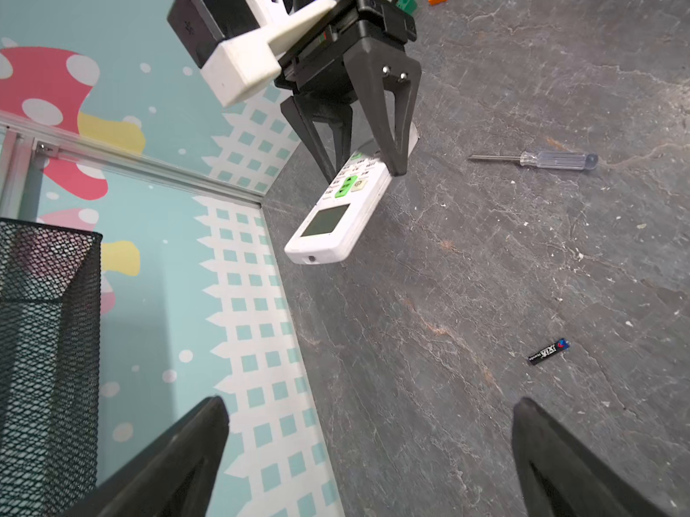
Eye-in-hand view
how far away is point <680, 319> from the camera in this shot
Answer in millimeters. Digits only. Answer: 235
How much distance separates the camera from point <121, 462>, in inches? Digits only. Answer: 16.1
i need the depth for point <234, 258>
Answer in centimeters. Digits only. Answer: 69.8
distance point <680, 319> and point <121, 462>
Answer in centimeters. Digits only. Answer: 64.4
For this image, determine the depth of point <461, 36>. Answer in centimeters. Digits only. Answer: 41.7
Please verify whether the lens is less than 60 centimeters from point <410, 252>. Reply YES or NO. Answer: YES
